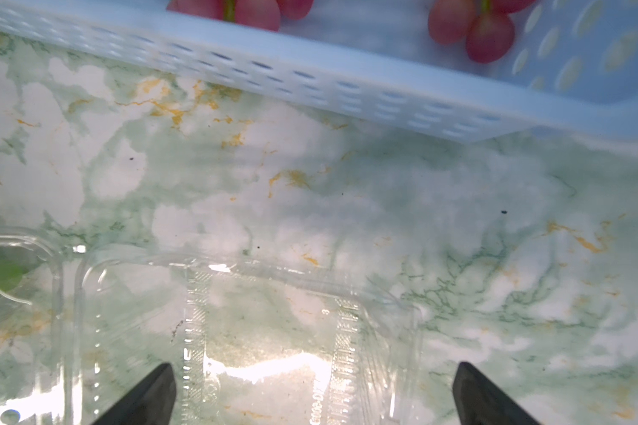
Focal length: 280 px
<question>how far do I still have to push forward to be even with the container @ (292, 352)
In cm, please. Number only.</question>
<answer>4.9</answer>
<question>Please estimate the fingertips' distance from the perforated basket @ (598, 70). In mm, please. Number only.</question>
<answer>117</answer>
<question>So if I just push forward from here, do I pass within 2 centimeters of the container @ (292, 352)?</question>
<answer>No</answer>
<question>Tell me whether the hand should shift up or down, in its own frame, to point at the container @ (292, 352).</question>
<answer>down</answer>
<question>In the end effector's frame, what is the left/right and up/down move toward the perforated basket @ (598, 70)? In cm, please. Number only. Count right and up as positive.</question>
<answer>[7.6, 8.7]</answer>
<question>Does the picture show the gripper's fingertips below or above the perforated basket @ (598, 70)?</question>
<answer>Below</answer>
